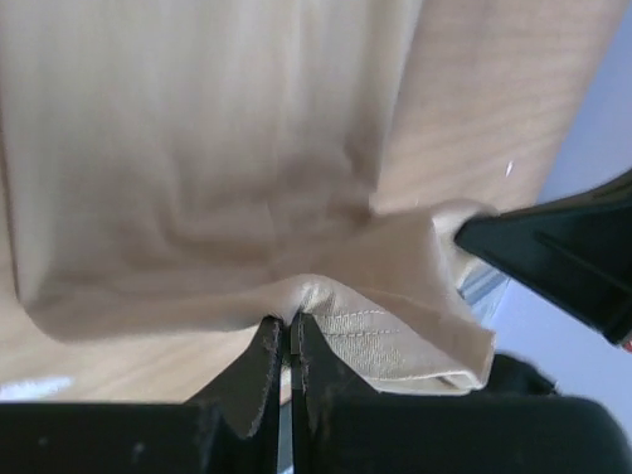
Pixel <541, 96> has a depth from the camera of 51.6 centimetres.
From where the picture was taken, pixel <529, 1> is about 39.1 centimetres away.
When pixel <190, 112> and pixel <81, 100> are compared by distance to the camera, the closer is pixel <81, 100>.
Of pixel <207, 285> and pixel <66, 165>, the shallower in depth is pixel <66, 165>.
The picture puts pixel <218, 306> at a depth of 16.0 centimetres.
